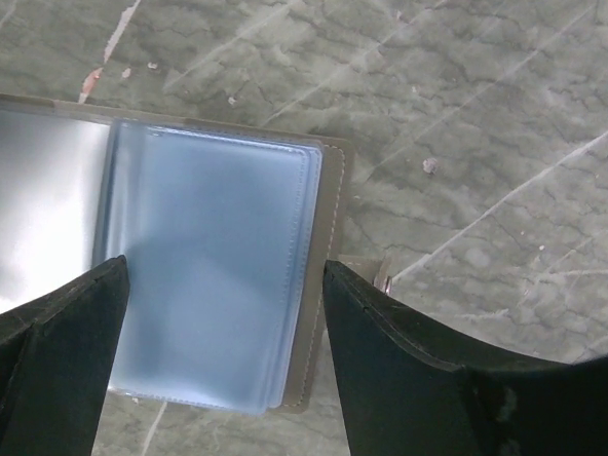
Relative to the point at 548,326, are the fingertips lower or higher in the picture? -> Higher.
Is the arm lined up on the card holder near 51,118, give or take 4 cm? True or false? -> False.
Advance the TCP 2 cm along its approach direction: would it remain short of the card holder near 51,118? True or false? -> True.
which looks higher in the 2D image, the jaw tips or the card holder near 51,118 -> The card holder near 51,118.
